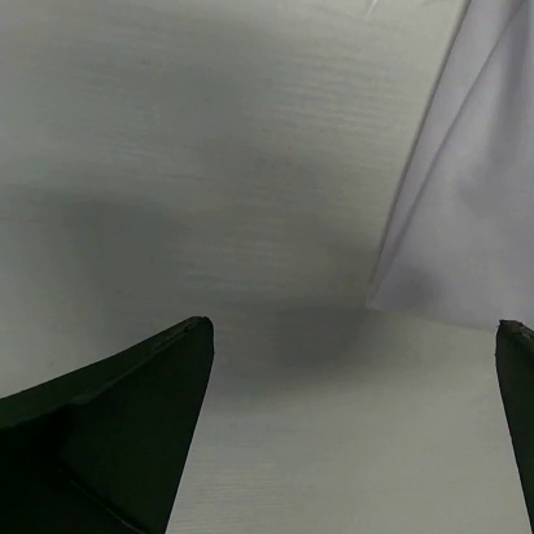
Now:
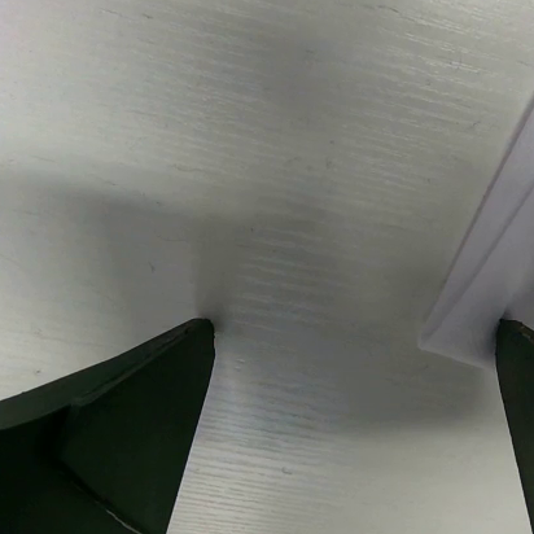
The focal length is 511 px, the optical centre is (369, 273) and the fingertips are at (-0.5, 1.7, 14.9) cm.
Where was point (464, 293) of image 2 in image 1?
[395, 260]
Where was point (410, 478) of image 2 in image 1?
[372, 423]
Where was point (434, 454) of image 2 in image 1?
[389, 398]
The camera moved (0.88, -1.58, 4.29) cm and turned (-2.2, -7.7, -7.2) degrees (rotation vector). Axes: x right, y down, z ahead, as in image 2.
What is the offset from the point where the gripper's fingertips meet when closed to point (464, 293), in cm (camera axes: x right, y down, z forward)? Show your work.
Match in image 1: (395, 260)
Lens distortion: small
With the camera's turn undone = (395, 260) rotated by (2.2, 7.7, 7.2) degrees = (467, 248)
Shift in y = 248 − 293 = -45 px
Pixels from centre = 248 − 273 = -25 px
Depth = (focal length × move down − pixels from centre × move ahead) ÷ shift = (511 × (-1.58) − (-25) × 4.29) ÷ (-45) = (-807.38 − (-107.25)) ÷ (-45) = -700.13 ÷ (-45) = 15.6 cm
Right of the camera = (x − centre x) × depth ÷ focal length = (464 − 369) × 15.6 ÷ 511 = 2.9 cm
Down from the camera = (y − centre y) × depth ÷ focal length = (293 − 273) × 15.6 ÷ 511 = 0.6 cm
From the fingertips = (right, down, depth) − fingertips = (2.9, 0.6, 15.6) − (-0.5, 1.7, 14.9) = (3.4, -1.1, 0.7) cm
Between the fingers? maybe
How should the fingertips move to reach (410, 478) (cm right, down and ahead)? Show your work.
Match in image 1: (372, 423)
Lens distortion: small
With the camera's turn undone = (372, 423) rotated by (2.2, 7.7, 7.2) degrees = (423, 406)
Shift in y = 406 − 478 = -72 px
Pixels from centre = 406 − 273 = 133 px
Depth = (focal length × move down − pixels from centre × move ahead) ÷ shift = (511 × (-1.58) − 133 × 4.29) ÷ (-72) = (-807.38 − 570.57) ÷ (-72) = -1377.95 ÷ (-72) = 19.1 cm
Right of the camera = (x − centre x) × depth ÷ focal length = (410 − 369) × 19.1 ÷ 511 = 1.5 cm
Down from the camera = (y − centre y) × depth ÷ focal length = (478 − 273) × 19.1 ÷ 511 = 7.7 cm
From the fingertips = (right, down, depth) − fingertips = (1.5, 7.7, 19.1) − (-0.5, 1.7, 14.9) = (2.0, 6.0, 4.2) cm
Between the fingers? no
